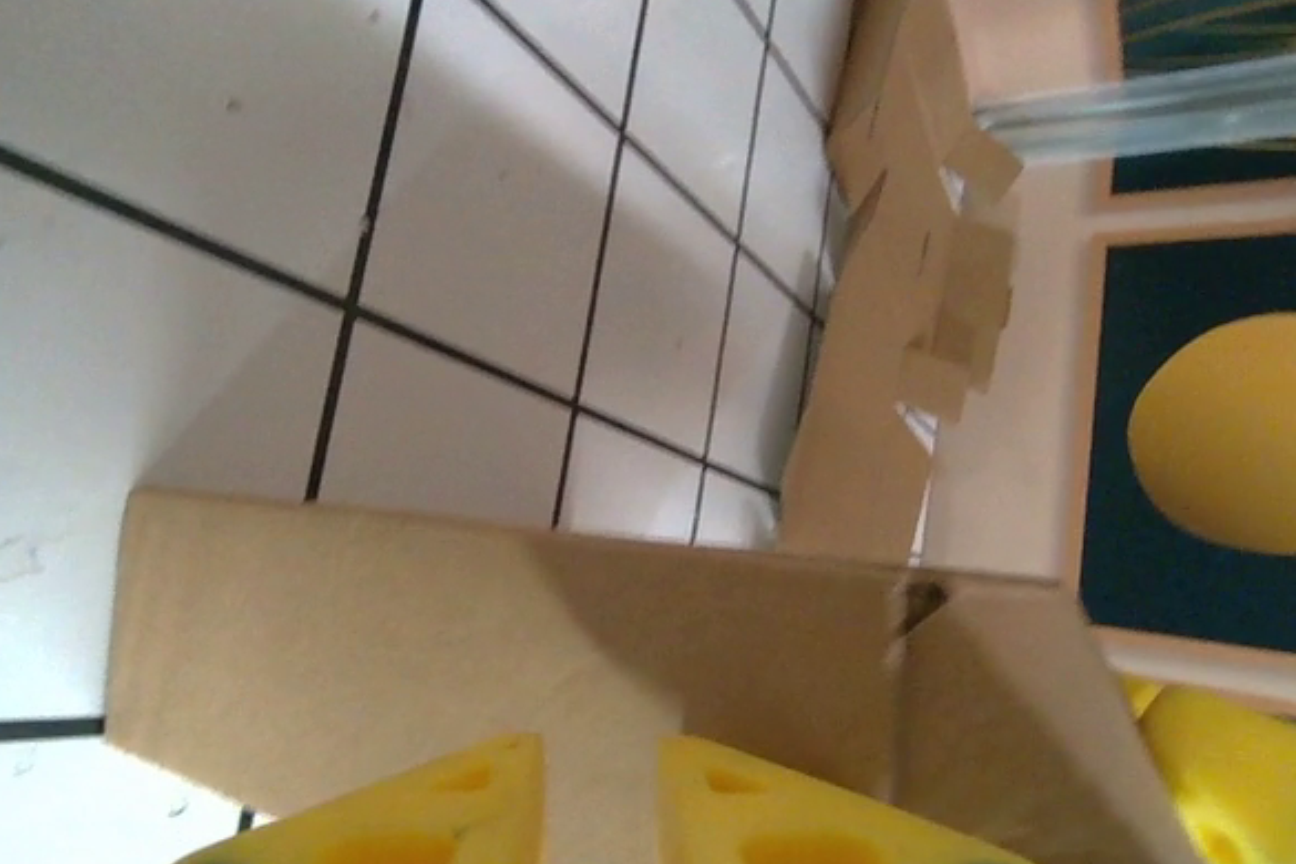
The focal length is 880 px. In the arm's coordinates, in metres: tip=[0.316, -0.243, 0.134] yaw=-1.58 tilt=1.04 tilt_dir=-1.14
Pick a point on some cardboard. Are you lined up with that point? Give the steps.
Cardboard: pixel (309, 650)
Going straight down, the gripper lands at: (32, 609)
Gap right in the picture ≈ 0.013 m
Gap up in the picture ≈ -0.001 m
Picture right, in the arm's axes = (cos(yaw), sin(yaw)) = (cos(-1.58), sin(-1.58)) = (-0.009, -1.000)
Picture up, in the arm's axes = (-sin(yaw), cos(yaw)) = (1.000, -0.009)
Move = gap right * picture right + gap up * picture up = 0.013 * (-0.009, -1.000) + (-0.001) * (1.000, -0.009) = (-0.001, -0.013) m
Goal = tip + move = (0.316, -0.243) + (-0.001, -0.013) = (0.315, -0.256) m
Length of the move = sqrt((-0.001)^2 + (-0.013)^2) = 0.013 m
Lined up (within 0.02 m)? 0.013 < 0.02, so yes
